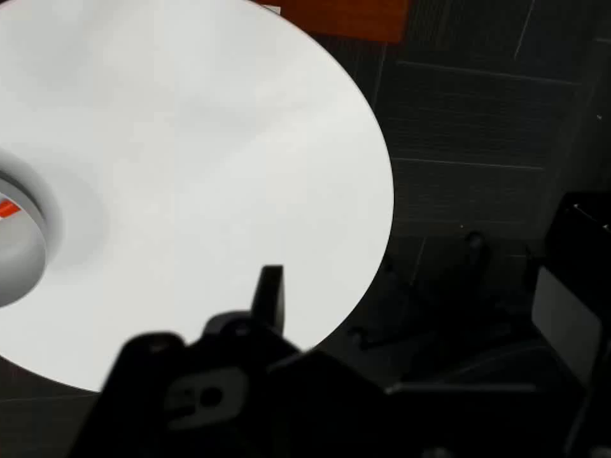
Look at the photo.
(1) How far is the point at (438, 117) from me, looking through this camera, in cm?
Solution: 149.7 centimeters.
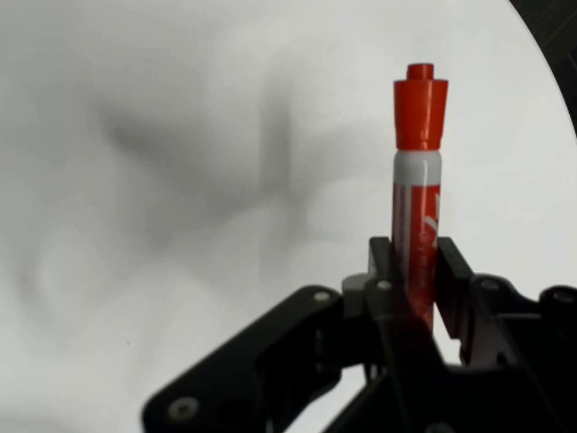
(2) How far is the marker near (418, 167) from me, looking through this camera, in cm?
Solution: 14.3 centimeters.
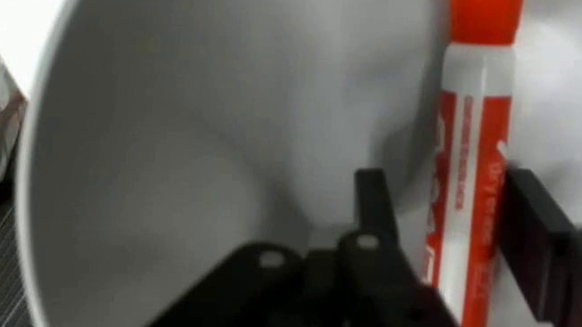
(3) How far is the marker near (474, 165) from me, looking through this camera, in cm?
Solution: 15.0 centimeters.
